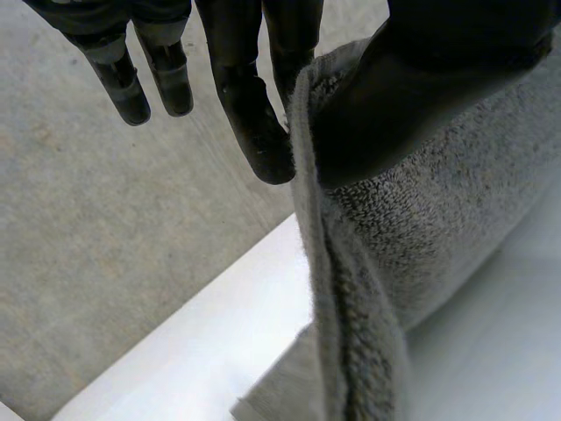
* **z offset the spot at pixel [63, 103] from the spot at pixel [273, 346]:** 14 cm.
